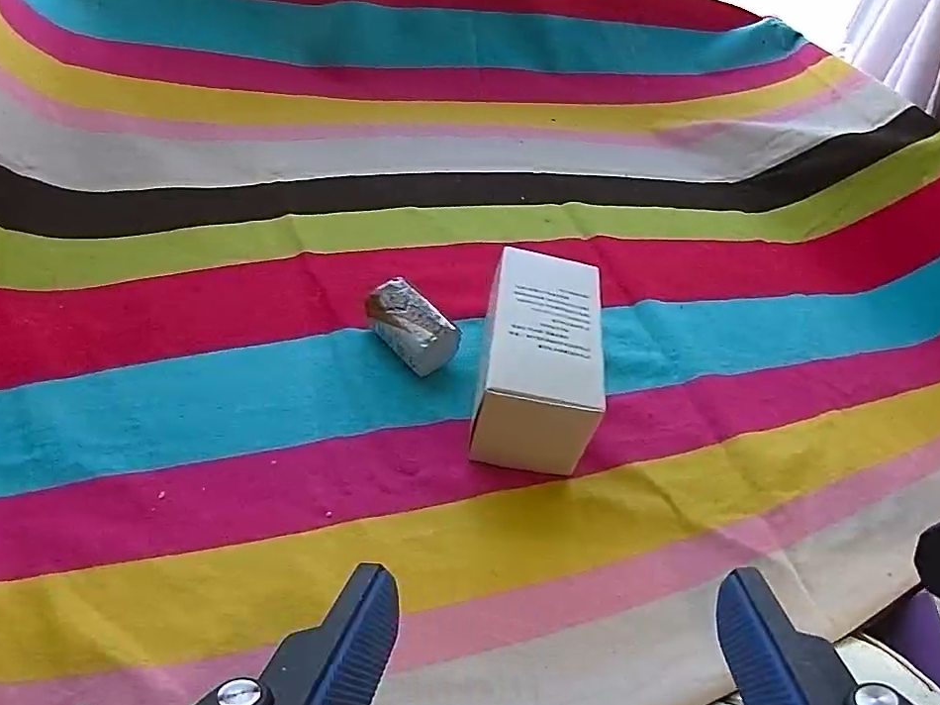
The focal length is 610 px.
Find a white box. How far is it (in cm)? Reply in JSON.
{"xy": [540, 370], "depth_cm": 25.1}
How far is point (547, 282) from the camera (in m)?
0.287
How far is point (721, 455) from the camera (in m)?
0.321
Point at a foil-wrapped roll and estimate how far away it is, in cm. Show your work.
Position in the image: (408, 322)
Opposite edges: (389, 346), (432, 304)
Size in the image = sqrt((432 - 389)^2 + (346 - 304)^2) = 60 px
Real size ≈ 2.9 cm
Depth = focal length * real size / size in the image = 610 * 2.9 / 60 = 29.5 cm
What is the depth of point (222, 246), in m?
0.313
